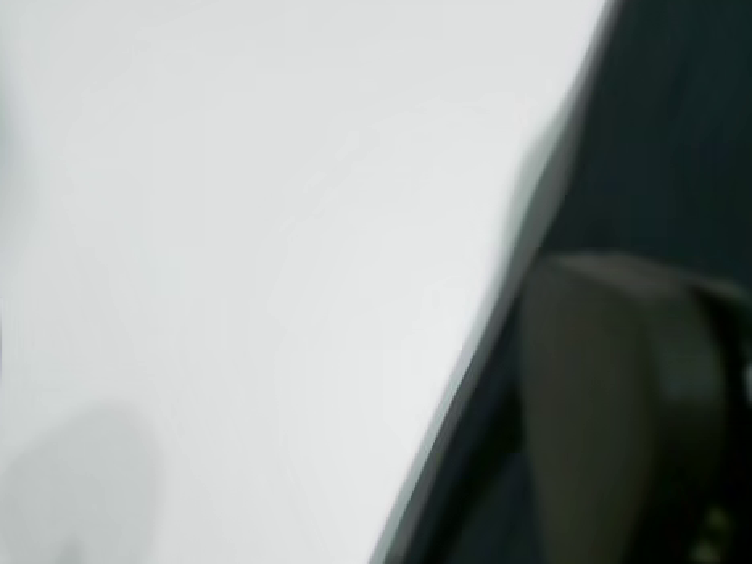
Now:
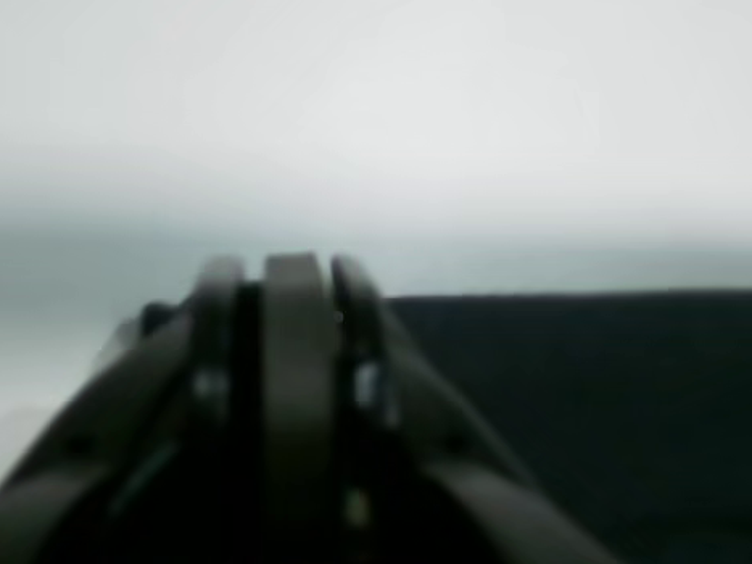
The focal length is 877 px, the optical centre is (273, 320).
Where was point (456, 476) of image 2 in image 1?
on the gripper
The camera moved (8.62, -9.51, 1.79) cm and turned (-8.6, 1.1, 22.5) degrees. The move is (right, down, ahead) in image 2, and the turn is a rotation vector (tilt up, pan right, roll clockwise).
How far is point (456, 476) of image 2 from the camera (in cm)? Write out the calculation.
Match in image 1: it moves with the camera, so can't triangulate
Depth by eye ≈ 8.1 cm
